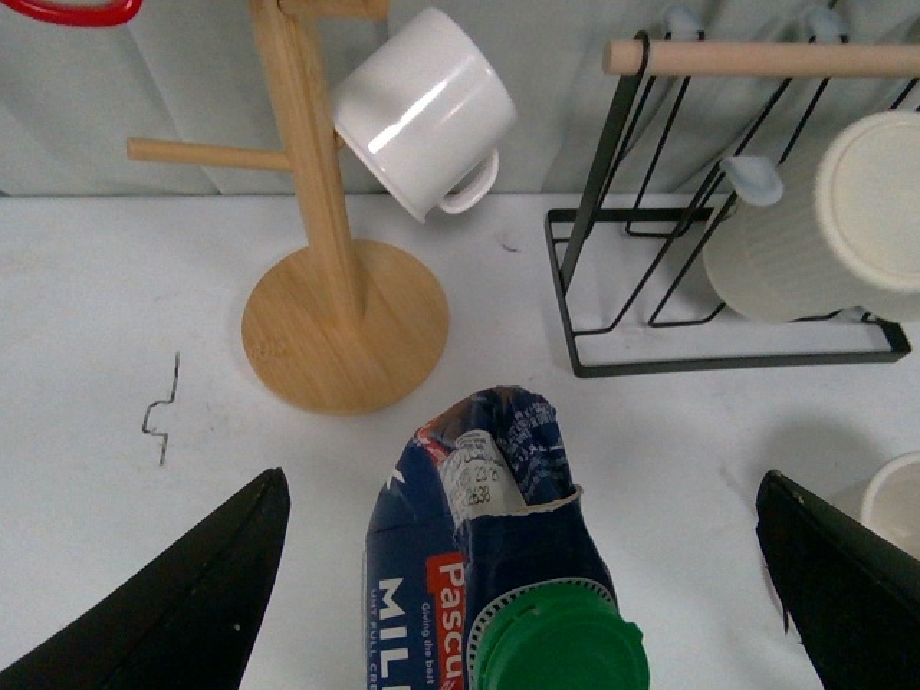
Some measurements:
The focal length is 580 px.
Suppose you drive the end effector forward by 50 cm. Would you still come up short of the cup seen at [423, 111]? Answer in JSON. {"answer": false}
Tell me if the tool tip is pointed at the cup seen at [423, 111] with no more than 3 cm of miss. Answer in JSON. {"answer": false}
